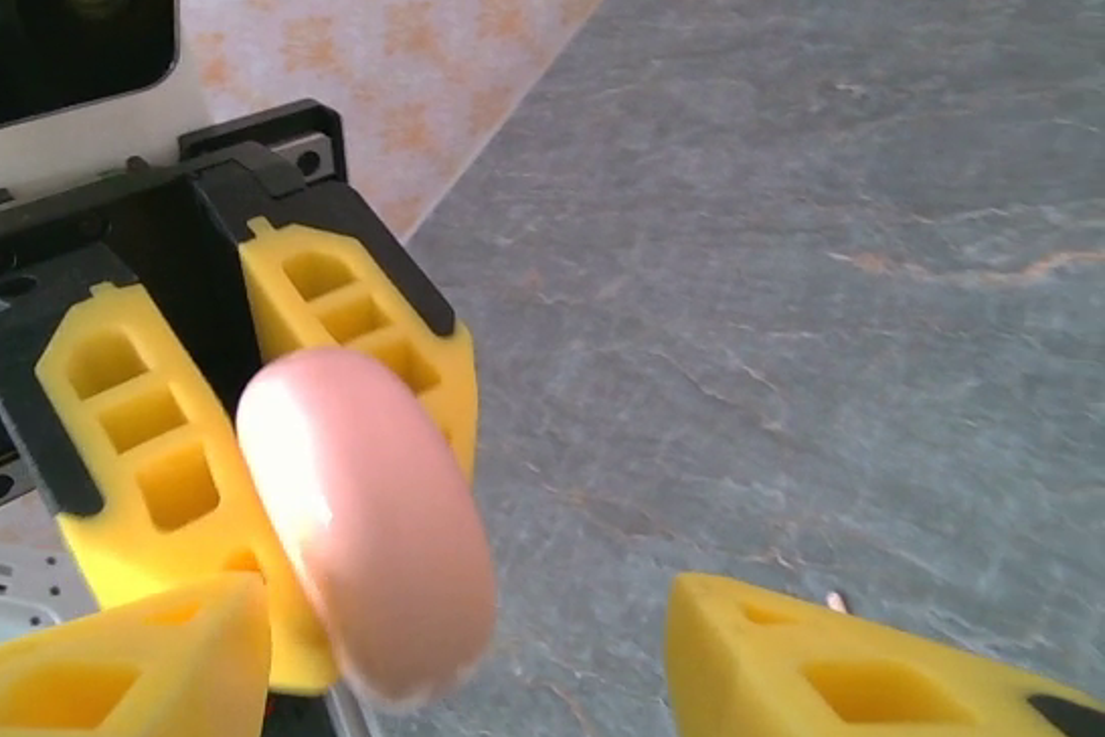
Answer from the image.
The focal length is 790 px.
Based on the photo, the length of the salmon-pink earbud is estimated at 4.5 cm.
